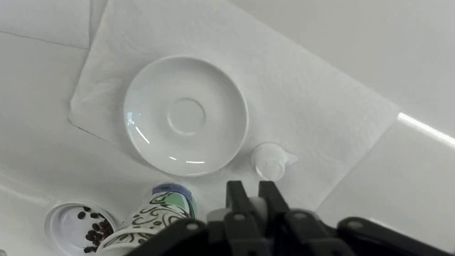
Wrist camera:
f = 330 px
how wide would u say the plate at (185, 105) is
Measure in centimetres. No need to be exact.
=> 12 centimetres.
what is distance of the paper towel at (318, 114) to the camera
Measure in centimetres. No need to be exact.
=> 31 centimetres.
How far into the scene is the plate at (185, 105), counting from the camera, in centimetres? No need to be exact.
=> 33 centimetres.
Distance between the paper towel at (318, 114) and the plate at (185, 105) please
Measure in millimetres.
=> 127 millimetres.
